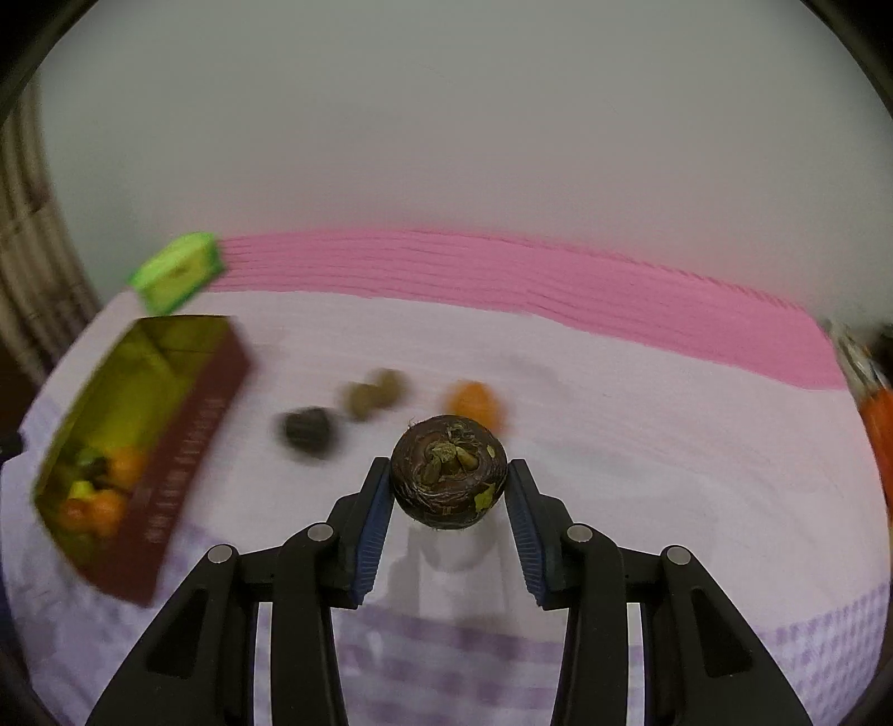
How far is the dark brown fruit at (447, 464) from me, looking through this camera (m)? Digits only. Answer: 0.108
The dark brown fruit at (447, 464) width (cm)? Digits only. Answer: 3.8
